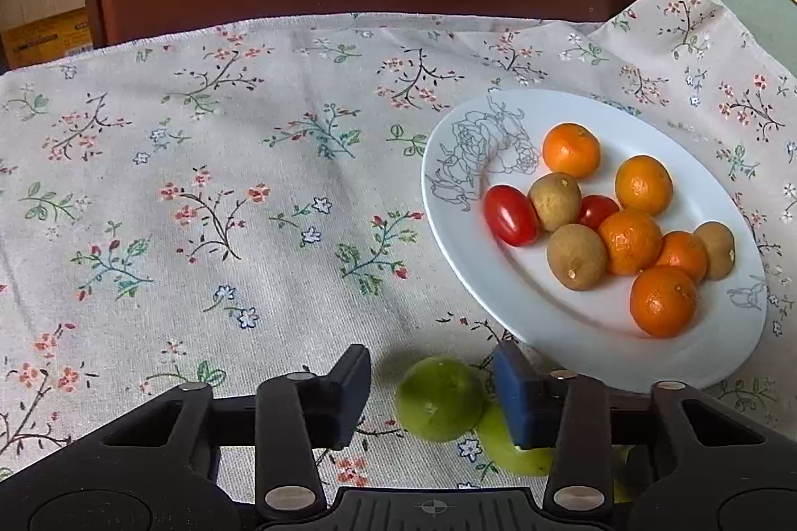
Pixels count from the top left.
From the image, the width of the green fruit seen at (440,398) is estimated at 28 millimetres.
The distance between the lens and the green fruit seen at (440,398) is 150 millimetres.
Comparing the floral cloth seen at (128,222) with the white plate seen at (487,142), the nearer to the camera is the floral cloth.
